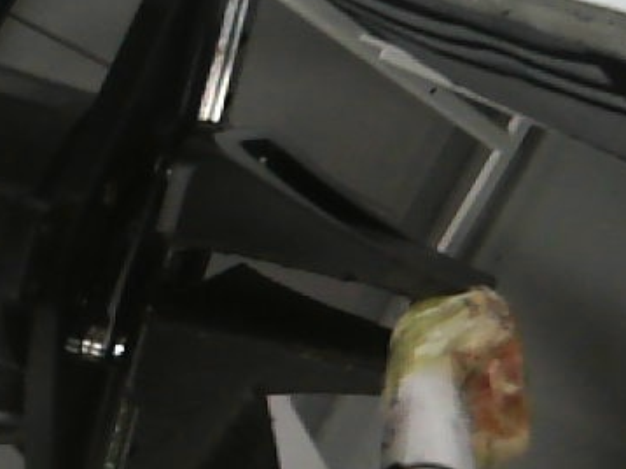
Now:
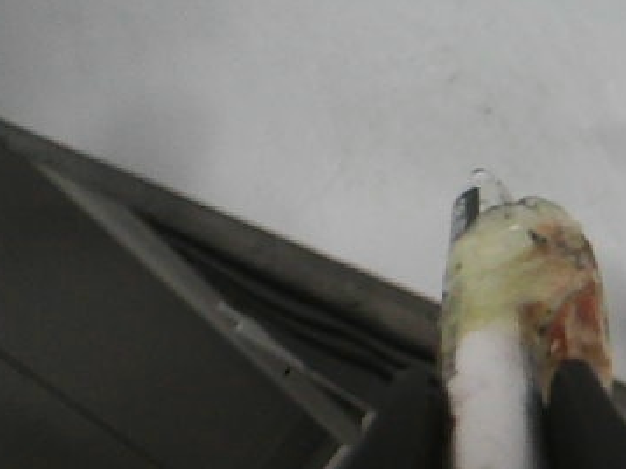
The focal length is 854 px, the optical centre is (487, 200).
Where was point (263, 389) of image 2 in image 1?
[413, 108]
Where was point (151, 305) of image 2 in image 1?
[299, 43]
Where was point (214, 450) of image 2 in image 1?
[381, 166]
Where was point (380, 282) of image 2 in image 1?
out of view
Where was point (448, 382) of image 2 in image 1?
on the gripper
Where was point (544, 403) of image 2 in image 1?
on the gripper
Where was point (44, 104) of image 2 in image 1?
out of view
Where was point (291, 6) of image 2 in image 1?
out of view
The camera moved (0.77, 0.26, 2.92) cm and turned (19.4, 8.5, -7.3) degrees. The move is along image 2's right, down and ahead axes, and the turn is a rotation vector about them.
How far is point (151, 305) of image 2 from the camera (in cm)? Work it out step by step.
In image 1: (299, 43)
Lens distortion: small
Without the rotation = (299, 43) rotated by (-19.4, -8.5, 7.3) degrees = (166, 302)
Disparity in x = 166 - 151 = 15 px
Pixels from centre = 166 - 487 = -321 px
Depth = (focal length × move right - pixels from centre × move ahead) / disparity = (854 × 0.77 - (-321) × 2.92) / 15 = (657.58 - (-937.32)) / 15 = 1594.9 / 15 = 106.3 cm
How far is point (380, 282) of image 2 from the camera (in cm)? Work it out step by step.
In image 1: out of view, so can't triangulate
Depth ≈ 34.4 cm
